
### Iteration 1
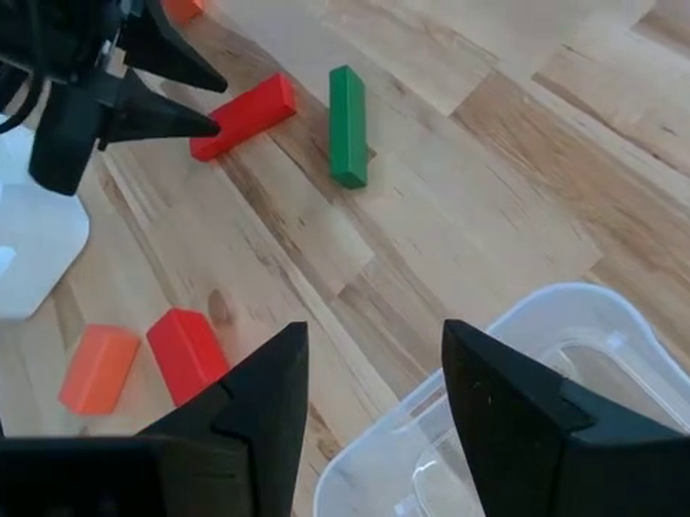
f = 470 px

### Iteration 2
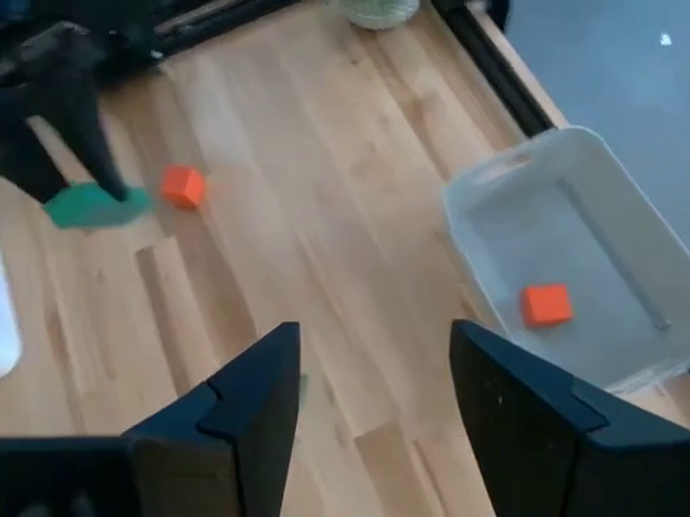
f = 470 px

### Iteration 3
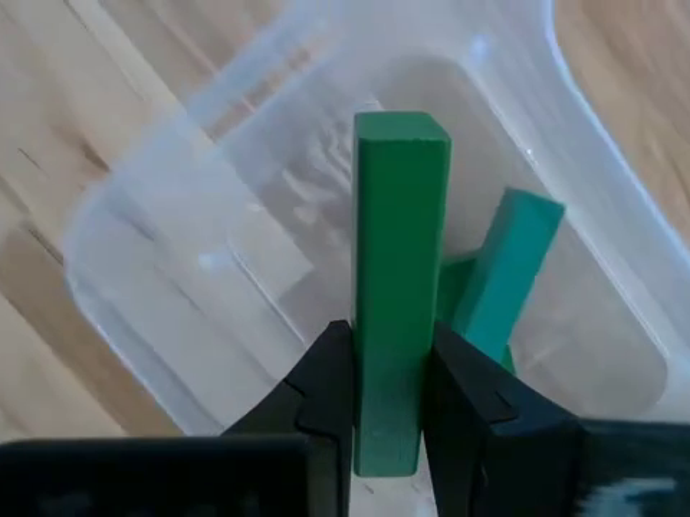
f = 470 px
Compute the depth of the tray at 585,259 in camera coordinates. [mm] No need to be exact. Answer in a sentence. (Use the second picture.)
Looking through the camera, the tray at 585,259 is about 430 mm away.
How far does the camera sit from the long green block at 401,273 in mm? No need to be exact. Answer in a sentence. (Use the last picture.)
From where the picture was taken, the long green block at 401,273 is about 79 mm away.
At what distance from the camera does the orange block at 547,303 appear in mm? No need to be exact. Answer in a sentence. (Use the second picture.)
The distance from the camera to the orange block at 547,303 is 389 mm.
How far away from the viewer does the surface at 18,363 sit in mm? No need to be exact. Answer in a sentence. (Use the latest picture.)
The distance from the camera to the surface at 18,363 is 240 mm.
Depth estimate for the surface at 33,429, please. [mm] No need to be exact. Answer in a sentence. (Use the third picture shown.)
The surface at 33,429 sits 249 mm from the camera.
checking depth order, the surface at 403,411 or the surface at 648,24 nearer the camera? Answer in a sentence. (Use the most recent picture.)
The nearer to the camera, of the surface at 403,411 and the surface at 648,24, is the surface at 403,411.
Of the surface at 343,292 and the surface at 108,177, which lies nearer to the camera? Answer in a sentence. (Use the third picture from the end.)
Checking the surface at 343,292 against the surface at 108,177, the one with less depth is the surface at 343,292.
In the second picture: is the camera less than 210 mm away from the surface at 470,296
no
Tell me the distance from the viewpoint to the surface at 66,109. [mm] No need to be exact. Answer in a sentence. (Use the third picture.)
The depth of the surface at 66,109 is 206 mm.
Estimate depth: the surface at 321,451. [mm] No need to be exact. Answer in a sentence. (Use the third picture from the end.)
The camera is separated from the surface at 321,451 by 278 mm.
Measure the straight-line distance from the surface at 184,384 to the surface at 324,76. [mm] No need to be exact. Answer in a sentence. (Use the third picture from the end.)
Measured point to point, the surface at 184,384 and the surface at 324,76 are 233 mm apart.
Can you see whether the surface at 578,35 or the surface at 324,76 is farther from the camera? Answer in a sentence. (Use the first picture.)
For the surface at 578,35 versus the surface at 324,76, the deeper object is the surface at 324,76.
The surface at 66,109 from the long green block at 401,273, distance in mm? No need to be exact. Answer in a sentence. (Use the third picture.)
The long green block at 401,273 lies at a distance from the surface at 66,109 of about 198 mm.
